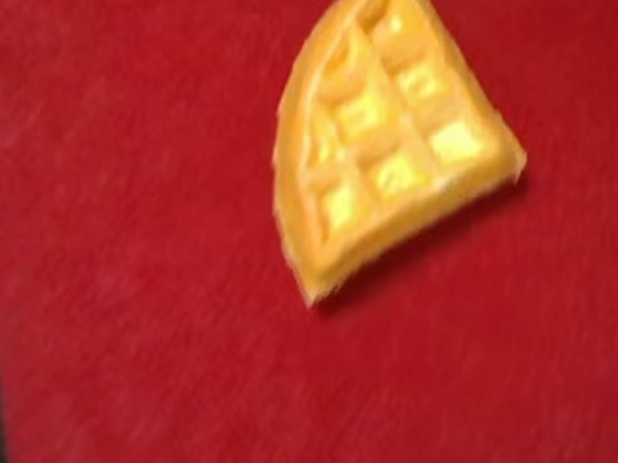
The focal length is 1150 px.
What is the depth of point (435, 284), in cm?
39.3
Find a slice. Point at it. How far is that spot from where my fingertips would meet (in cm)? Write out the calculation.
Where the fingertips would meet: pixel (448, 408), depth ≈ 12.0 cm
Slice: pixel (393, 138), depth ≈ 36.6 cm
Ahead = object depth - fingertip depth = 36.6 - 12.0 = 24.6 cm
Right of the fingertips ≈ -0.8 cm
Down from the fingertips ≈ -2.2 cm
Total distance = √(ahead² + right² + down²) = √(24.6² + (-0.8)² + (-2.2)²) = 24.7 cm
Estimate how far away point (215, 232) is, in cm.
38.4
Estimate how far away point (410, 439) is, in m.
0.383
